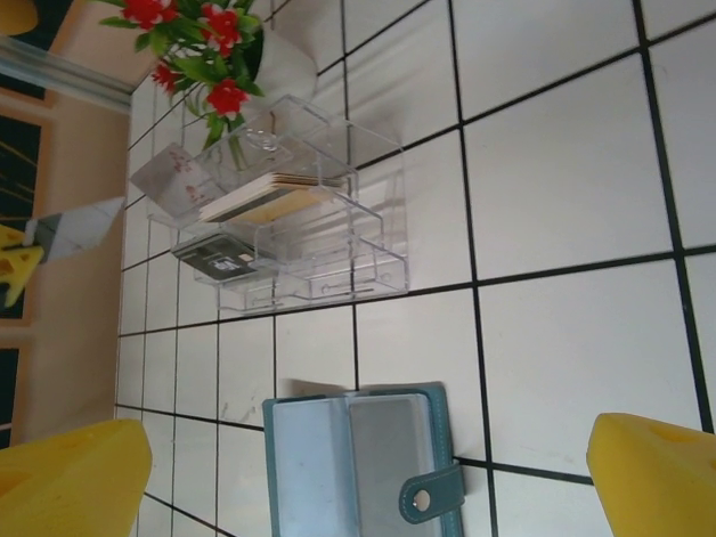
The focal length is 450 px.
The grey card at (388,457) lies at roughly 27.9 cm from the camera.
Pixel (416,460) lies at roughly 26.5 cm from the camera.
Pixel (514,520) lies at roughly 23.0 cm from the camera.
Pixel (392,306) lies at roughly 30.3 cm from the camera.
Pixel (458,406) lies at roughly 26.0 cm from the camera.
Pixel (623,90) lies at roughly 21.6 cm from the camera.
